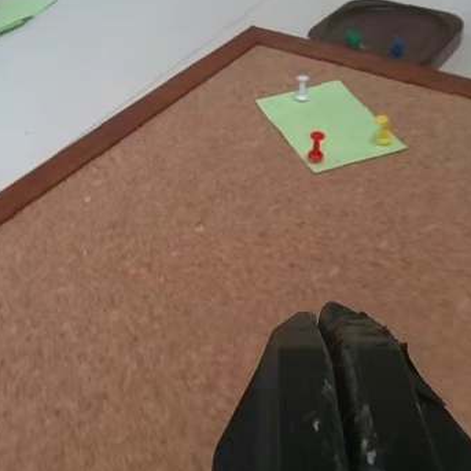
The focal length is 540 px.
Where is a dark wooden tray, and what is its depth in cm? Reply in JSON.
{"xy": [429, 32], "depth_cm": 35.5}
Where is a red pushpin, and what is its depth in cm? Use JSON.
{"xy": [315, 155], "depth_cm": 25.6}
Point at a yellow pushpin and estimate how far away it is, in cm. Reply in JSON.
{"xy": [385, 138], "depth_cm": 26.3}
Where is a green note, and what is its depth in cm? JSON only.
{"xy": [334, 113], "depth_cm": 28.7}
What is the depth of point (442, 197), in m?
0.237
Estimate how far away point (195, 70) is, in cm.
32.5
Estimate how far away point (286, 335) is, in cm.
8.2
